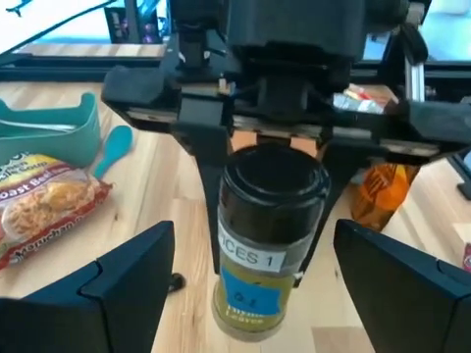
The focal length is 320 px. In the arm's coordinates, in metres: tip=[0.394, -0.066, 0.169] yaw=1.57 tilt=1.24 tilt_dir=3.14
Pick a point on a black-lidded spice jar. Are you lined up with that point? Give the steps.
Black-lidded spice jar: pixel (269, 240)
Going straight down, the gripper lands at: (252, 325)
Offset right in the image ≈ 0.005 m
Offset up in the image ≈ 0.007 m
Image right, in the arm's axes = (cos(yaw), sin(yaw)) = (cos(1.57), sin(1.57)) = (0.001, 1.000)
Image up, in the arm's axes = (-sin(yaw), cos(yaw)) = (-1.000, 0.001)
Move = offset right · image right + offset up · image up = 0.005 · (0.001, 1.000) + 0.007 · (-1.000, 0.001) = (-0.007, 0.005) m
Target = tip + move = (0.394, -0.066) + (-0.007, 0.005) = (0.387, -0.061) m
Distance to move = √((-0.007)² + 0.005²) = 0.009 m
Lined up (within 0.02 m)? 0.009 < 0.02, so yes
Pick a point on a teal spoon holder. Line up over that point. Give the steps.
Teal spoon holder: pixel (37, 118)
Going straight down, the gripper lands at: (252, 325)
Offset right in the image ≈ -0.274 m
Offset up in the image ≈ 0.315 m
Image right, in the arm's axes = (cos(yaw), sin(yaw)) = (cos(1.57), sin(1.57)) = (0.001, 1.000)
Image up, in the arm's axes = (-sin(yaw), cos(yaw)) = (-1.000, 0.001)
Move = offset right · image right + offset up · image up = -0.274 · (0.001, 1.000) + 0.315 · (-1.000, 0.001) = (-0.315, -0.274) m
Target = tip + move = (0.394, -0.066) + (-0.315, -0.274) = (0.079, -0.340) m
Distance to move = √((-0.315)² + (-0.274)²) = 0.417 m
Lined up before moving (within 0.02 m)? 0.417 ≥ 0.02, so no
